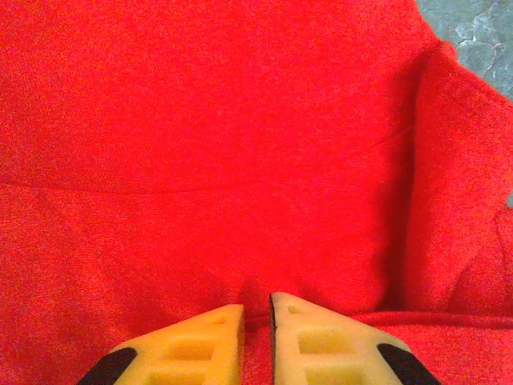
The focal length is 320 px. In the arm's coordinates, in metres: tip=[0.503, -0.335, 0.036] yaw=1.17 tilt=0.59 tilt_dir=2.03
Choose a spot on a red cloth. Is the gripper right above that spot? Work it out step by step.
Red cloth: at (209, 156)
Where the gripper would land: (244, 299)
Offset right in the image ≈ -0.011 m
Offset up in the image ≈ 0.046 m
Image right, in the arm's axes = (cos(yaw), sin(yaw)) = (cos(1.17), sin(1.17)) = (0.390, 0.921)
Image up, in the arm's axes = (-sin(yaw), cos(yaw)) = (-0.921, 0.390)
Move = offset right × image right + offset up × image up = -0.011 × (0.390, 0.921) + 0.046 × (-0.921, 0.390) = (-0.047, 0.008) m
New position = tip + move = (0.503, -0.335) + (-0.047, 0.008) = (0.456, -0.327) m
Length of the move = √((-0.047)² + 0.008²) = 0.048 m
Lined up (within 0.02 m)? 0.048 ≥ 0.02, so no
